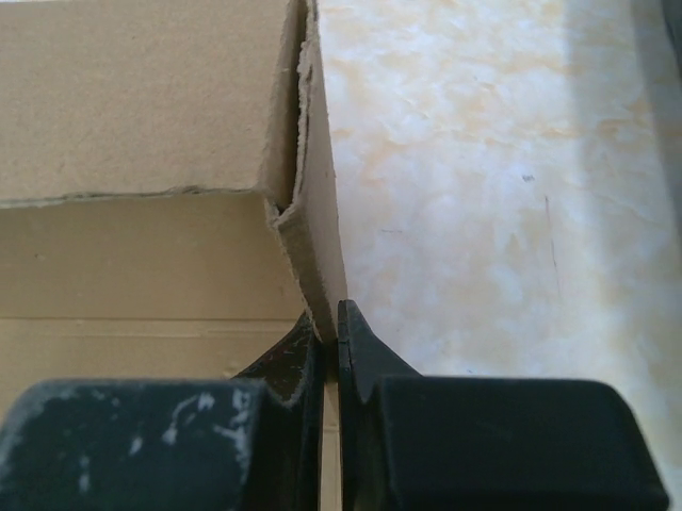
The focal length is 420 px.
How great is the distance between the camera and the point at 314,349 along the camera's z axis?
0.330 feet

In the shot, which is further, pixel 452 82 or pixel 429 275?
pixel 452 82

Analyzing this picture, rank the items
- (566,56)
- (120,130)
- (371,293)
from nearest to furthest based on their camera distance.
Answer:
(120,130), (371,293), (566,56)

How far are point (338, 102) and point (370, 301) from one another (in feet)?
0.465

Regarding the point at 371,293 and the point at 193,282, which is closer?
the point at 193,282

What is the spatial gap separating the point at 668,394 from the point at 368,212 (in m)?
0.189

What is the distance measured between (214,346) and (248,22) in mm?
191

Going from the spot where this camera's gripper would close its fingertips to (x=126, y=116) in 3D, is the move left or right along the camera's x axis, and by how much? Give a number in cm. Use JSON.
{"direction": "left", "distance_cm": 4.0}

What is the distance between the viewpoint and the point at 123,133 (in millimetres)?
82

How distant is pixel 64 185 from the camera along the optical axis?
0.255 ft

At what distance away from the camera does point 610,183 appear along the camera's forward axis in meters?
0.254

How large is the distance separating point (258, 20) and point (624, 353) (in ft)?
0.788

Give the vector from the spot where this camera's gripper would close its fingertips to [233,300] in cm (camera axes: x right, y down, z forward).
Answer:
(-5.5, 0.3, 7.9)

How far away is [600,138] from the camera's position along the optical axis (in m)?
0.264

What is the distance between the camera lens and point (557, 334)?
0.229 meters

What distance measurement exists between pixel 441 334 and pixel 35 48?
209 mm

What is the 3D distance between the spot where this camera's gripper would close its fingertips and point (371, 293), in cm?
9.8

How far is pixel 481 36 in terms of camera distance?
296 mm

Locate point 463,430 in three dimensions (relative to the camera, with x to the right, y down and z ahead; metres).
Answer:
(0.009, 0.013, 0.031)

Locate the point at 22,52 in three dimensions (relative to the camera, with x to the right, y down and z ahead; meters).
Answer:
(-0.077, -0.050, 0.100)

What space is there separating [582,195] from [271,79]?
235 millimetres

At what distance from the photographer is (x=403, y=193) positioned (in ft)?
0.863

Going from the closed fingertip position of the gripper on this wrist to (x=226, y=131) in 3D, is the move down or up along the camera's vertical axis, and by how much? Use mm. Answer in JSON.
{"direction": "up", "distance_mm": 44}

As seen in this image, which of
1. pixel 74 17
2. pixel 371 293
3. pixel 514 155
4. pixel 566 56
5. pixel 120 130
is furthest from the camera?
pixel 566 56

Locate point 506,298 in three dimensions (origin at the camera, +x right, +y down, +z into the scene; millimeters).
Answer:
(95, 23, 237)

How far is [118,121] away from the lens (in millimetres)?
84

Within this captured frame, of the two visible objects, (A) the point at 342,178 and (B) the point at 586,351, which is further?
(A) the point at 342,178
